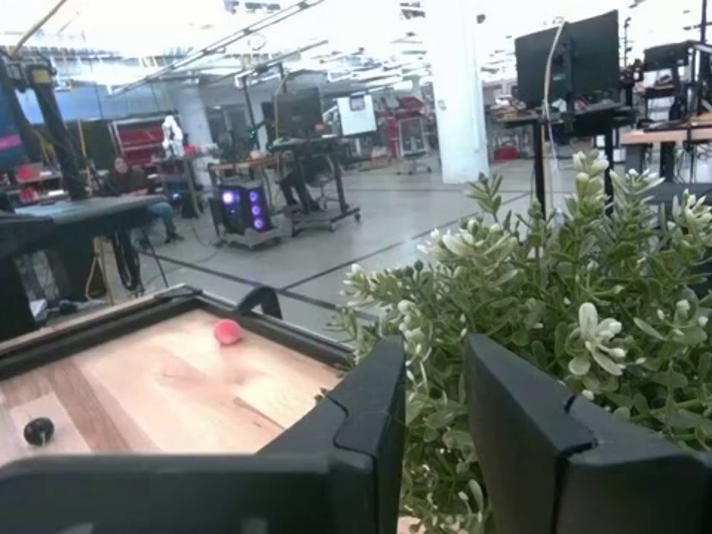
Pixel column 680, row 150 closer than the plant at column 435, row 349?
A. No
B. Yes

A. No

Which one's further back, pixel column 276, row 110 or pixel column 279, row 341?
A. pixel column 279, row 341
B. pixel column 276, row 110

B. pixel column 276, row 110

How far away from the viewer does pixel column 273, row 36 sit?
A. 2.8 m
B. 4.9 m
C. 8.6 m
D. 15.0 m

B. 4.9 m

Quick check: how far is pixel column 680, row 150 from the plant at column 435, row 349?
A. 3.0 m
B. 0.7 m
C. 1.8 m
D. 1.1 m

A. 3.0 m

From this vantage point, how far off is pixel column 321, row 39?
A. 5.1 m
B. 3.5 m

A. 5.1 m

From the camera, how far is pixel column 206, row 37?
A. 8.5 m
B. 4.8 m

B. 4.8 m

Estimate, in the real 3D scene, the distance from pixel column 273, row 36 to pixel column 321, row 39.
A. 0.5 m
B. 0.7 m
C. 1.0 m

A. 0.5 m

